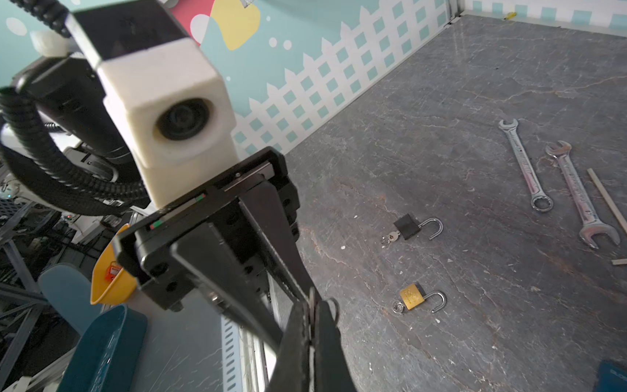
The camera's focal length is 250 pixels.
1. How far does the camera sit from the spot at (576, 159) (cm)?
about 33.2 cm
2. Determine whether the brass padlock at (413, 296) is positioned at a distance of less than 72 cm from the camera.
yes
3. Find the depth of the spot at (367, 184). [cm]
about 49.0 cm
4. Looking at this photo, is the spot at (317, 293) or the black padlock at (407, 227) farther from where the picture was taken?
the black padlock at (407, 227)
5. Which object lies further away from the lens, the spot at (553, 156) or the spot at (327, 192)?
the spot at (327, 192)
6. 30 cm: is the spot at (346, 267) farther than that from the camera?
yes
